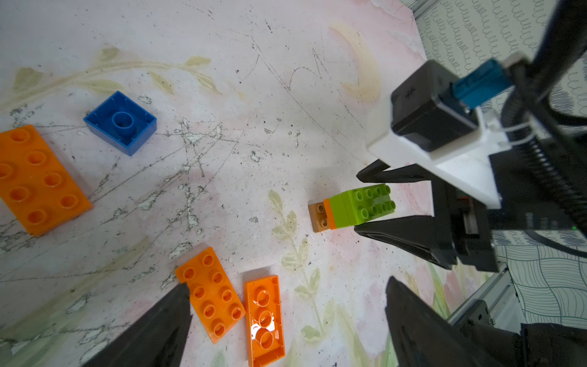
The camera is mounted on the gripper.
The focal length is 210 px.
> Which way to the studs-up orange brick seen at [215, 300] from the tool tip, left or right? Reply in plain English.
To center on the studs-up orange brick seen at [215, 300], the arm must translate left.
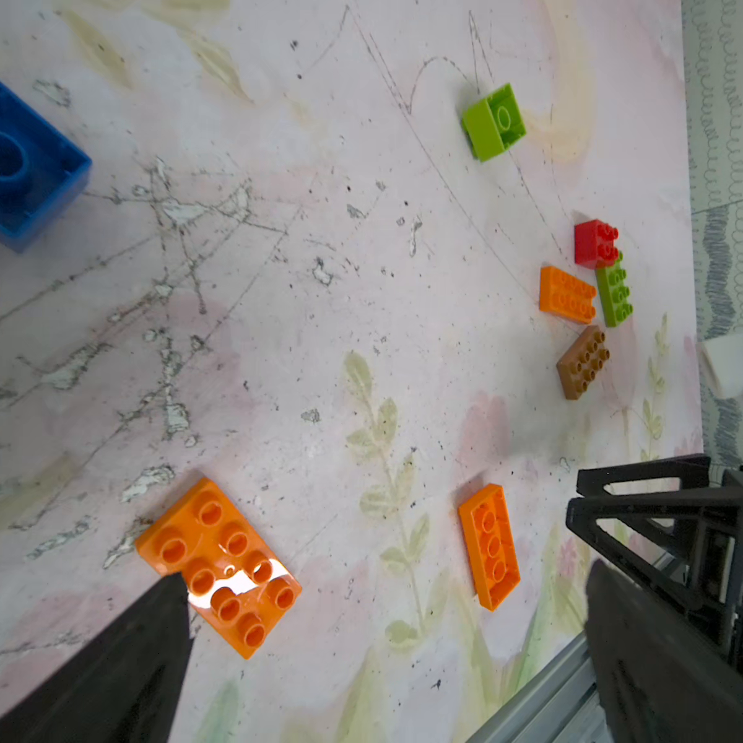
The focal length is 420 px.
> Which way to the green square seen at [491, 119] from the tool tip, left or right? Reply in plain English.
To center on the green square seen at [491, 119], the arm must translate right.
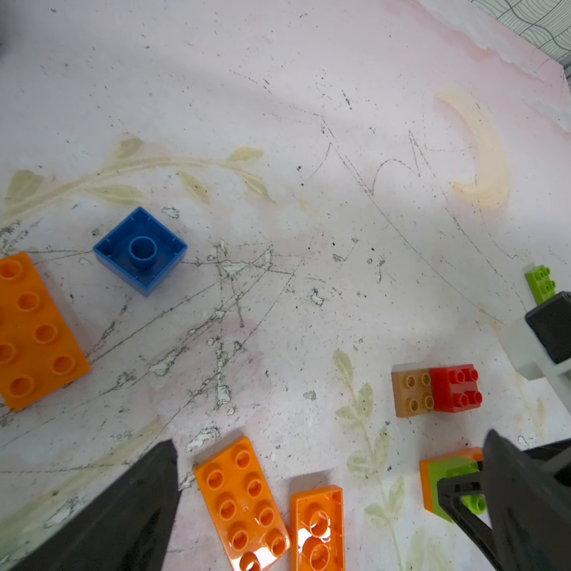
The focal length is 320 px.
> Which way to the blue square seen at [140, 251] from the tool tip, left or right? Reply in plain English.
To center on the blue square seen at [140, 251], the arm must translate left.
